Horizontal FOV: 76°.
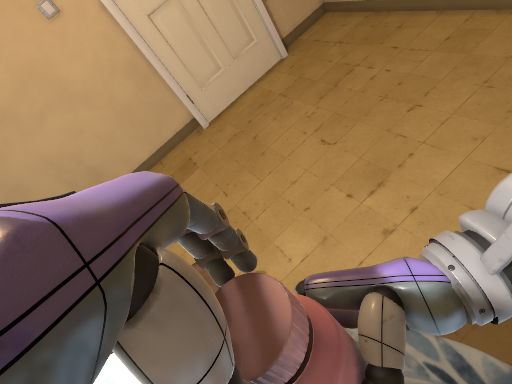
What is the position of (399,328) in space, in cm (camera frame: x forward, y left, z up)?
(20.3, -8.9, -8.5)

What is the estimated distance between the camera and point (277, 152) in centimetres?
187.7

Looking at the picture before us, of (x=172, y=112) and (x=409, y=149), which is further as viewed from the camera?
(x=172, y=112)

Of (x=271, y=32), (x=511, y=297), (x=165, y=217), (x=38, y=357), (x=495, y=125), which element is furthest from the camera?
(x=271, y=32)

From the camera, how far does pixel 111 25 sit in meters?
2.060

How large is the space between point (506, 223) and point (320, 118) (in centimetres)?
172.3

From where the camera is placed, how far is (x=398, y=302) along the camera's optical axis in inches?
8.41

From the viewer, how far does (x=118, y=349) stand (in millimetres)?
83

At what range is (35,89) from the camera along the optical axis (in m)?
2.008

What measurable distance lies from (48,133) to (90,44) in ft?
2.085

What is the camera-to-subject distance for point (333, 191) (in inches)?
58.41

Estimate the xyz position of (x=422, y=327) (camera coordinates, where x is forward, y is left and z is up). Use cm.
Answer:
(22.1, -11.3, -9.2)

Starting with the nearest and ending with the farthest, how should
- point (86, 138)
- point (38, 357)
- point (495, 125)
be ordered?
1. point (38, 357)
2. point (495, 125)
3. point (86, 138)

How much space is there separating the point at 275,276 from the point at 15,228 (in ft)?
4.409

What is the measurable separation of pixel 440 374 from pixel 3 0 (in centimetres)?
245.2

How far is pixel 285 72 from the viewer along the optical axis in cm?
244.3

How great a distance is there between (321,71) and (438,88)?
83.0 cm

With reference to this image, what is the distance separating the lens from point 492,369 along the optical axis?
10.32 inches

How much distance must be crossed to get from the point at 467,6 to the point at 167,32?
177.8 cm

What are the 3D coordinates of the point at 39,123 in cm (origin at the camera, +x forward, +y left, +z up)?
(209.1, 138.5, 43.8)

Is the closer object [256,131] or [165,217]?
[165,217]

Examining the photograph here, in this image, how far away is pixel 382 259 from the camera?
3.840ft

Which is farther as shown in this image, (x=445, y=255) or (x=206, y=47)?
(x=206, y=47)
